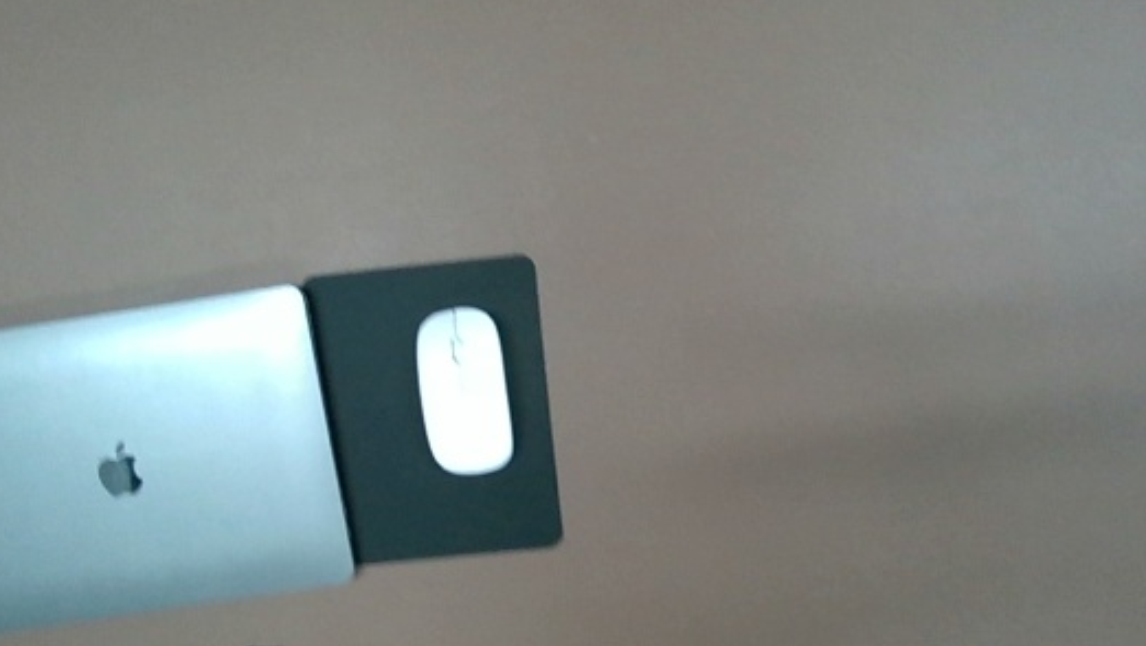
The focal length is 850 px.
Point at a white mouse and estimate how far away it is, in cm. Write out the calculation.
Pixel: (459, 341)
Edges: (453, 309), (474, 474)
Span in pixels = √((474 − 453)² + (474 − 309)²) = 166 px
Real span ≈ 11.6 cm
Depth = focal length × real span / span in pixels = 850 × 11.6 / 166 = 59.4 cm
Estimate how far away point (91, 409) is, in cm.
59.0
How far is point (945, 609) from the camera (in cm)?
61.8
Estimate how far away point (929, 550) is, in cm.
61.4
